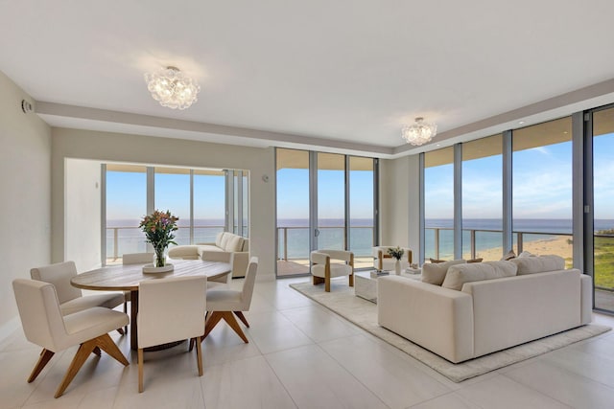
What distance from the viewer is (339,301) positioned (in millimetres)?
4461

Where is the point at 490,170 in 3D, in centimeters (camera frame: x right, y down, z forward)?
(337, -63, 538)

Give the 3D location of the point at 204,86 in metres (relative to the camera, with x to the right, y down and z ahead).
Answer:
(-1.22, -1.41, 3.51)

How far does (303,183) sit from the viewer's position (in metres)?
6.62

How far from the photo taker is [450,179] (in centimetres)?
614

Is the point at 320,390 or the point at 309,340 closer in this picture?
the point at 320,390

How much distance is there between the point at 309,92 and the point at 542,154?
3867 mm

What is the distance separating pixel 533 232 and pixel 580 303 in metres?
1.69

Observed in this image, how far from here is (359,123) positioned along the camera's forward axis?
499 cm

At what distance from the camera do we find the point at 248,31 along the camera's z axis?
243 cm

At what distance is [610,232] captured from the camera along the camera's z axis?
12.9ft

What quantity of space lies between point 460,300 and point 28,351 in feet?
13.6

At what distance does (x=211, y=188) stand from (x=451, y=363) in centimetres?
756

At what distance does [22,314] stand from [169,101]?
219 cm

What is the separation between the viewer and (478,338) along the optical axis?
2623 mm

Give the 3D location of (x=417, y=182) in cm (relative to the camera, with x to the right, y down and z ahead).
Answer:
(258, -51, 683)

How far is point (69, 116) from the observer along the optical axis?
405 cm

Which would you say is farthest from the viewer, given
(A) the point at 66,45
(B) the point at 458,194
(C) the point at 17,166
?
(B) the point at 458,194

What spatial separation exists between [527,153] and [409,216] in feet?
8.75

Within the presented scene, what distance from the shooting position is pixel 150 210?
25.2 feet

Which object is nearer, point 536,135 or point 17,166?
point 17,166

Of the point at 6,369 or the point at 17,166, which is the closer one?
the point at 6,369

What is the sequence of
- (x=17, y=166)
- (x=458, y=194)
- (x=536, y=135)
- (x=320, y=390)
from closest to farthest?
(x=320, y=390), (x=17, y=166), (x=536, y=135), (x=458, y=194)
